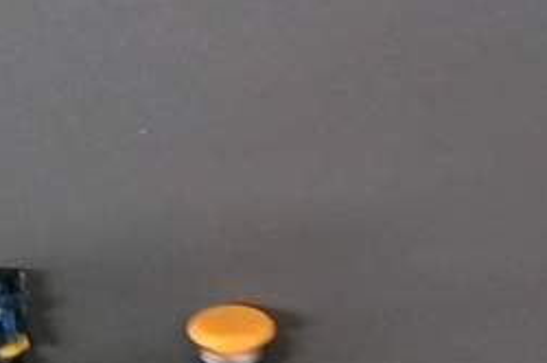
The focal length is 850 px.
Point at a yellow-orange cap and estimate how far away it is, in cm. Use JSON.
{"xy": [224, 329], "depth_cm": 38.9}
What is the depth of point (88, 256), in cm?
41.2
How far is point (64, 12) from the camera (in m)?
0.38
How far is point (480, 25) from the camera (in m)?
0.37
